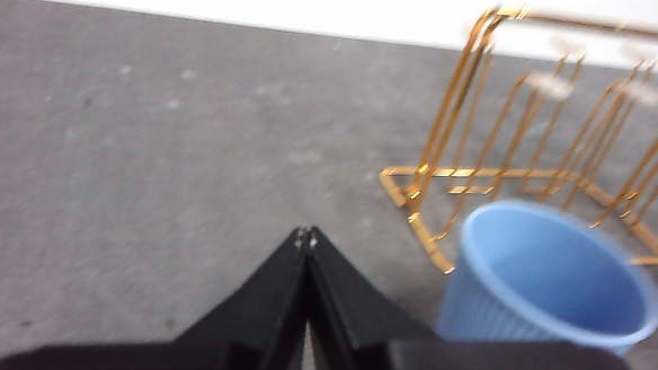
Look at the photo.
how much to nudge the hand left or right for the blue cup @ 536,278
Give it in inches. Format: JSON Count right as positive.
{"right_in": 4.8}

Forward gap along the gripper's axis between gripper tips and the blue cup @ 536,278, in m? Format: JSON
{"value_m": 0.113}

